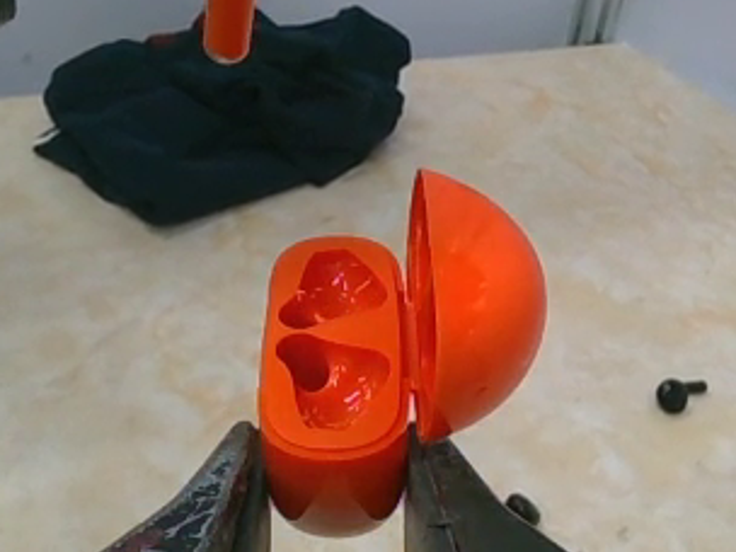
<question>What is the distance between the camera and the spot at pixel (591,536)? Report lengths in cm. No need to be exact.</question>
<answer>39 cm</answer>
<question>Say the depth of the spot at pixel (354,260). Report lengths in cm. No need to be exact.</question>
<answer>15 cm</answer>
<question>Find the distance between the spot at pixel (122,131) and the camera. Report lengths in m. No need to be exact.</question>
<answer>0.57 m</answer>
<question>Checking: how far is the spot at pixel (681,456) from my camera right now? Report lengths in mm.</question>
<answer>431 mm</answer>
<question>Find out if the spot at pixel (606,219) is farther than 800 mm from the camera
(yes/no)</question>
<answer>no</answer>
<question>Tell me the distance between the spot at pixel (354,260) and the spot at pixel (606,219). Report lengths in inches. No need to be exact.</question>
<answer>19 in</answer>
